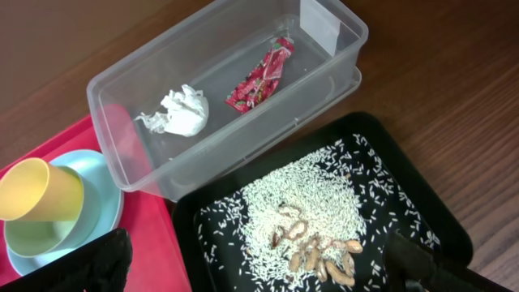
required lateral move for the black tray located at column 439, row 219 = right
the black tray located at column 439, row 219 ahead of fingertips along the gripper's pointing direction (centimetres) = 14.0
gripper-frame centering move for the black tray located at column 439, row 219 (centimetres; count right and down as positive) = [18.5, 10.8]
